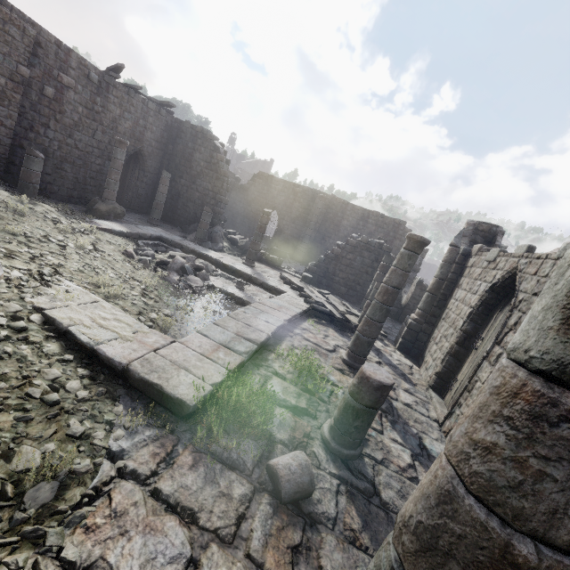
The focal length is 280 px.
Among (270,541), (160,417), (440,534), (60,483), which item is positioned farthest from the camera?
(160,417)

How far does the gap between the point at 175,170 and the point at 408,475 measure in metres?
21.5

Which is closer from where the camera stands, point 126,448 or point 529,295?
point 126,448

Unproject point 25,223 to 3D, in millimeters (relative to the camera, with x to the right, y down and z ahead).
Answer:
(-7046, -1680, 7734)

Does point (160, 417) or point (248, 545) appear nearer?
point (248, 545)

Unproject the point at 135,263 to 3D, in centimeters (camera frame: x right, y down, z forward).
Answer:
(-507, -74, 969)

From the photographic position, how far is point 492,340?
23.4 feet

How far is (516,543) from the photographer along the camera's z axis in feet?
3.12

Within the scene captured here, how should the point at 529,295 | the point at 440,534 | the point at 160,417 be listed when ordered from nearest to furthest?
the point at 440,534 → the point at 160,417 → the point at 529,295

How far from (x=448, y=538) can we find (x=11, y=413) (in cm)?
425

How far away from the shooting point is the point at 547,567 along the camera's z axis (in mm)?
919

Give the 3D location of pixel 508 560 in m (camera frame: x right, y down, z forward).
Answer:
(0.75, 0.92, 0.95)

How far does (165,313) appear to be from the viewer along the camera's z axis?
7020mm

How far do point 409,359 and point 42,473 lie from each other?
11.0 m

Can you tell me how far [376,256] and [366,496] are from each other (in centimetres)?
1436

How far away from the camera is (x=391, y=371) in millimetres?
8945

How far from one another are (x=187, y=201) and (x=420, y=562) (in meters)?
21.6

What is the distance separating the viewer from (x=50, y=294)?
545 centimetres

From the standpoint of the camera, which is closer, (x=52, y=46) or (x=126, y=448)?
(x=126, y=448)

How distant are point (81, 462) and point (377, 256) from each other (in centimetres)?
1631

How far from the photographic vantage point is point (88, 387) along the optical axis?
398cm

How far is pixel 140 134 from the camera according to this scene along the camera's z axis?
701 inches

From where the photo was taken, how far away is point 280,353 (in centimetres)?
712
